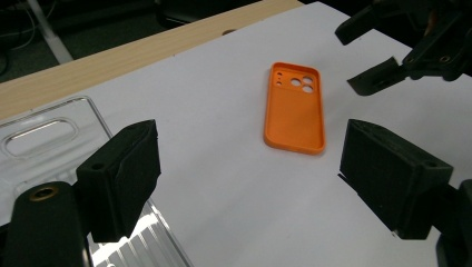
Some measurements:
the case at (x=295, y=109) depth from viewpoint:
333 mm
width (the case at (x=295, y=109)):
81 mm
